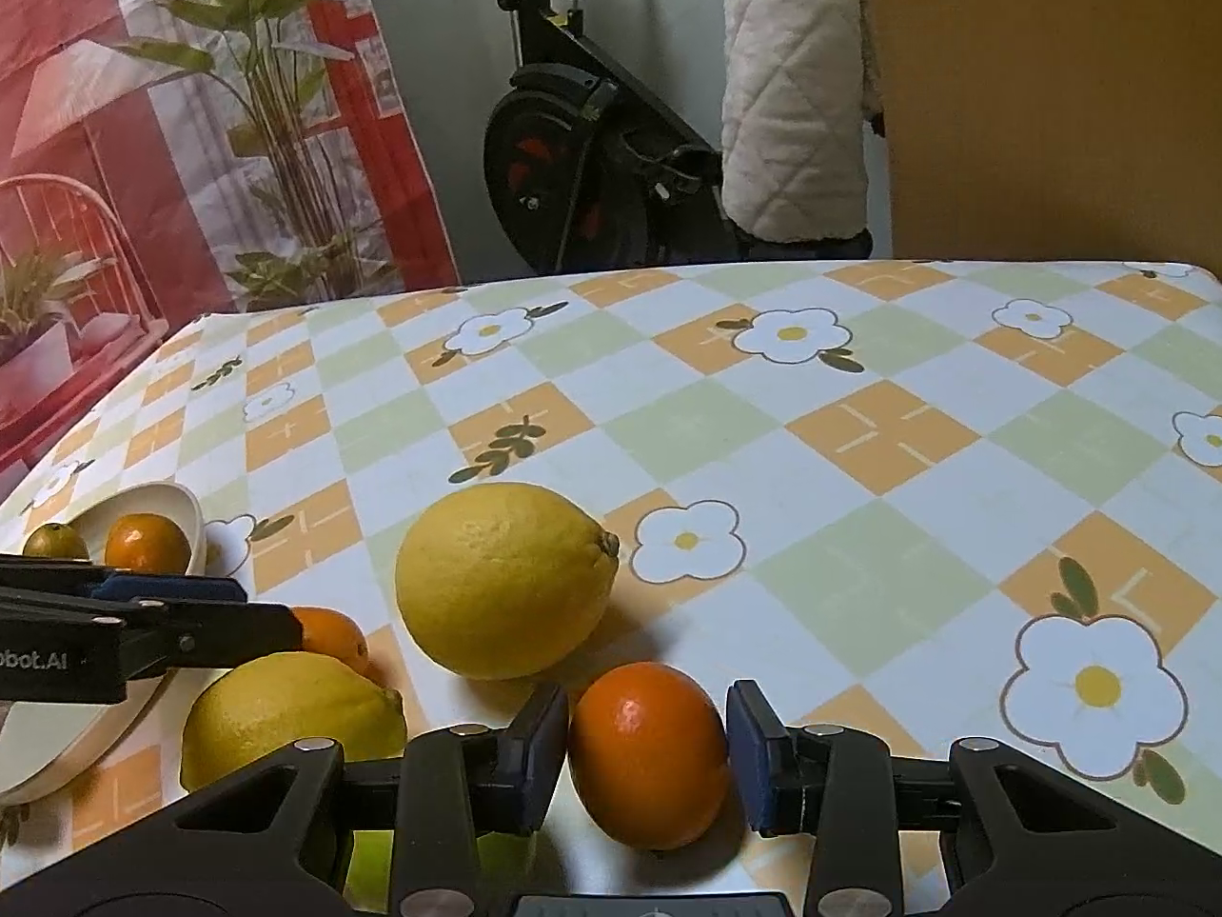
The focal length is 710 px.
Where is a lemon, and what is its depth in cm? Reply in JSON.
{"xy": [502, 570], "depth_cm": 18.0}
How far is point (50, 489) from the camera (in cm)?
41.9
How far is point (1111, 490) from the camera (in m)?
0.21
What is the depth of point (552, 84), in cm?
105.0
